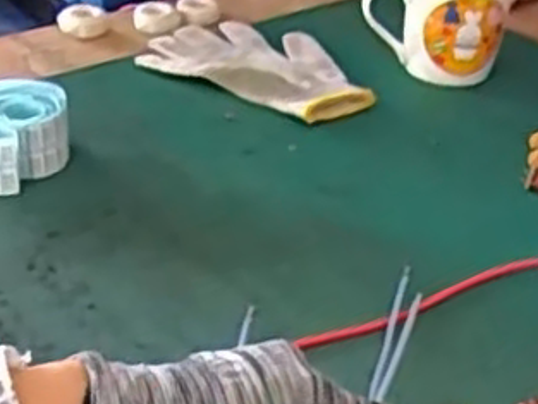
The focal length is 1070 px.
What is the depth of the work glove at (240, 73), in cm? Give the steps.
Opposite edges: (158, 36), (370, 108)
Actual size ≈ 19.5 cm
Apparent size = √((370 - 158)² + (108 - 36)²) = 224 px
Depth = focal length × actual size / apparent size = 1070 × 19.5 / 224 = 93.1 cm
